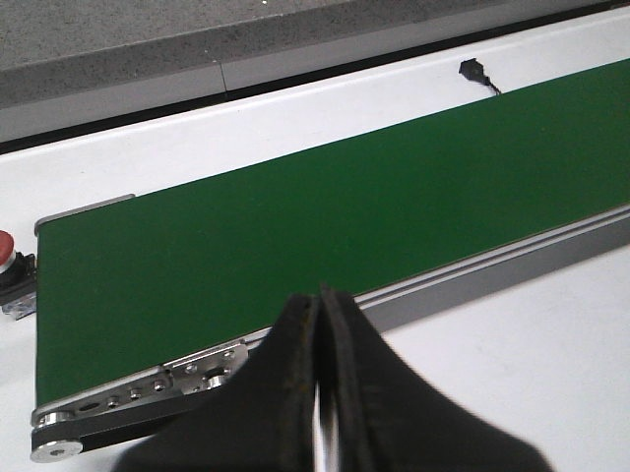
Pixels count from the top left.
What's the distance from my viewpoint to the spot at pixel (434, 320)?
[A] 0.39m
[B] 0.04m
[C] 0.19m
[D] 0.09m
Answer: A
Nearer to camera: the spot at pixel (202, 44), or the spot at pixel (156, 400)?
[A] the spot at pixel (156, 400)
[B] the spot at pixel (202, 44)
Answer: A
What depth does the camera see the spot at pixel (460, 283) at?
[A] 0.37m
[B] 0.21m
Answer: A
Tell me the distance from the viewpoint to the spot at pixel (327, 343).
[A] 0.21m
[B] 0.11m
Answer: B
